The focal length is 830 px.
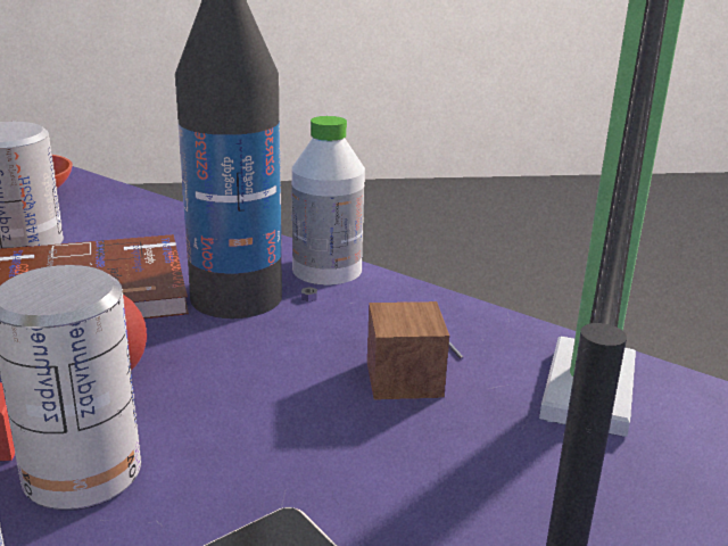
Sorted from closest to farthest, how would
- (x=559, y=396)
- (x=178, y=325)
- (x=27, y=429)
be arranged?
(x=27, y=429), (x=559, y=396), (x=178, y=325)

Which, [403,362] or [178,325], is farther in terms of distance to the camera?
[178,325]

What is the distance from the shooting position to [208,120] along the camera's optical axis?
0.589 m

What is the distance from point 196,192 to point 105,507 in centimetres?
25.0

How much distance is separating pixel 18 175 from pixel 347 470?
0.411 meters

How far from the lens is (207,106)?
585 mm

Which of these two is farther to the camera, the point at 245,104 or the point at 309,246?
the point at 309,246

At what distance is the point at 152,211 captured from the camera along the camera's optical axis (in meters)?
0.861

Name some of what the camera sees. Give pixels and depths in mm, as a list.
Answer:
- can (67, 385): 418 mm
- bottle (328, 206): 686 mm

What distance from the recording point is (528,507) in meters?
0.468

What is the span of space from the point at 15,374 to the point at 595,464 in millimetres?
300

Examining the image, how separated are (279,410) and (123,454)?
11.8 centimetres

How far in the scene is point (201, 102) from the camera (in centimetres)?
58.5

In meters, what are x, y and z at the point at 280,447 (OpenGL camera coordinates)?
(-0.052, -0.108, -0.511)

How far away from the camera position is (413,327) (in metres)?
0.553

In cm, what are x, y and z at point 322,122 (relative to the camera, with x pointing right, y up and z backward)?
(-3.4, 12.4, -68.0)

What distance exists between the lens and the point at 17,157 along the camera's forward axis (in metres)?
0.702

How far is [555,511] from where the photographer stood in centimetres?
25.3
